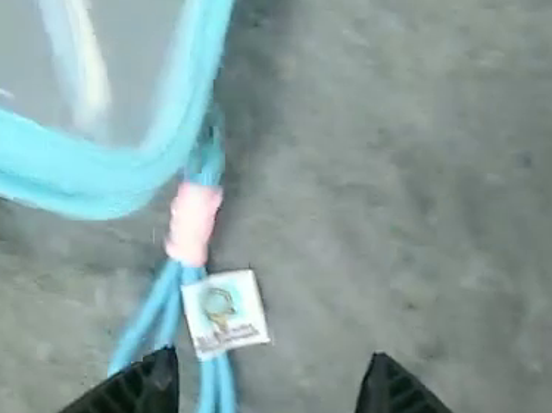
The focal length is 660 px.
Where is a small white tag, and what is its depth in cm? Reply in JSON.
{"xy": [223, 307], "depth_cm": 25.1}
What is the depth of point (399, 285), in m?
0.255
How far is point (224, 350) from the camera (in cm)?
25.4
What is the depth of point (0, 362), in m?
0.249
